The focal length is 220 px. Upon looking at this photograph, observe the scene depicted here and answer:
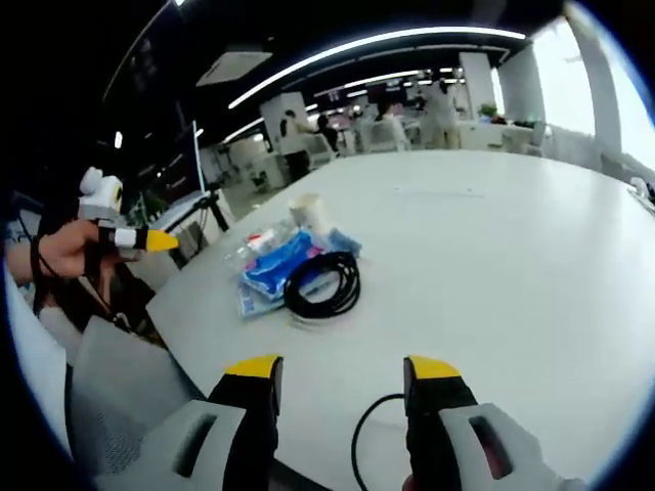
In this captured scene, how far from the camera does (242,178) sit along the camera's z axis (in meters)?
4.609

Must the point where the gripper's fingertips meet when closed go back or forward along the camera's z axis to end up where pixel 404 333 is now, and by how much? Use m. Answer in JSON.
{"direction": "forward", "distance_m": 0.089}

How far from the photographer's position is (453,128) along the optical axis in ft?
7.115

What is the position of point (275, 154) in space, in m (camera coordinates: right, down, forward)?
(-1.165, -1.881, 3.637)

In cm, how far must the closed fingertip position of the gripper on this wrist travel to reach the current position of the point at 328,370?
10.3

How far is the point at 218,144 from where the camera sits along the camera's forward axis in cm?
453.6

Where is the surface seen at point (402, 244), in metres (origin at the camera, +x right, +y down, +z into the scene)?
(0.108, -0.017, 0.349)

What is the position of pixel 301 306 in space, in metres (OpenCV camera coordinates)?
(-0.047, 0.066, 0.271)

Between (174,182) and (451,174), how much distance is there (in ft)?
3.235

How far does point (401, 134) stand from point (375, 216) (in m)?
2.526

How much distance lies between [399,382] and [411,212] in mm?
349

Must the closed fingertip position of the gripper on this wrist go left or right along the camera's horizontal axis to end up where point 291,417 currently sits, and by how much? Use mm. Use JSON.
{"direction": "left", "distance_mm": 57}

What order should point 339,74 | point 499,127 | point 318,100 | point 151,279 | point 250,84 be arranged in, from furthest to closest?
point 339,74
point 250,84
point 318,100
point 499,127
point 151,279

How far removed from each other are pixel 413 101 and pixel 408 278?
3.220 metres

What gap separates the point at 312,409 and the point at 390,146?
2801mm

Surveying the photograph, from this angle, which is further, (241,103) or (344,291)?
(241,103)

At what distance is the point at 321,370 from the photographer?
0.673 ft

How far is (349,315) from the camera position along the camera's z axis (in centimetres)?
25.9

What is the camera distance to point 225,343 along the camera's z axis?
10.38 inches

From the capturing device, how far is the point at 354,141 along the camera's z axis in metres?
3.486

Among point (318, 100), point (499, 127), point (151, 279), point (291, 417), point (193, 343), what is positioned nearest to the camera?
point (291, 417)

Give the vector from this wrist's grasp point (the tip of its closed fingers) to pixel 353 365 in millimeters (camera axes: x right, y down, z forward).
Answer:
(5, 58, 74)

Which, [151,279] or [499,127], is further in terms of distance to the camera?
[499,127]

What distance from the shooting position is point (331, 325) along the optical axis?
0.253m

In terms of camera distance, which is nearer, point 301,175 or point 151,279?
point 151,279

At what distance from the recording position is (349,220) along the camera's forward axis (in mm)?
470

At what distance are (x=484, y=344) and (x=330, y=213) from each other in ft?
1.454
